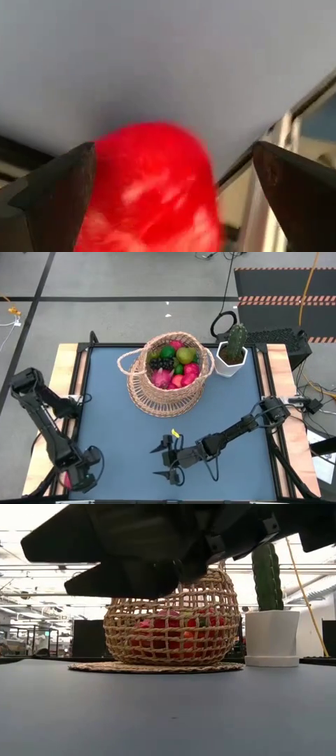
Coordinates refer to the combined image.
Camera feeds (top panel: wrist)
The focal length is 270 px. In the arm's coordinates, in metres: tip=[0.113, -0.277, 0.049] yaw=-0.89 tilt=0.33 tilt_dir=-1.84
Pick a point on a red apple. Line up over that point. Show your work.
Red apple: at (151, 187)
Spot straight below the gripper: (148, 85)
Gap right in the picture ≈ -0.008 m
Gap up in the picture ≈ -0.023 m
Picture right, in the arm's axes = (cos(yaw), sin(yaw)) = (cos(-0.89), sin(-0.89)) = (0.629, -0.777)
Picture up, in the arm's axes = (-sin(yaw), cos(yaw)) = (0.777, 0.629)
Move = gap right · picture right + gap up · picture up = -0.008 · (0.629, -0.777) + (-0.023) · (0.777, 0.629) = (-0.023, -0.008) m
Target = tip + move = (0.113, -0.277) + (-0.023, -0.008) = (0.090, -0.285) m
Distance to move = √((-0.023)² + (-0.008)²) = 0.024 m
Lined up before moving (within 0.02 m)? 0.024 ≥ 0.02, so no
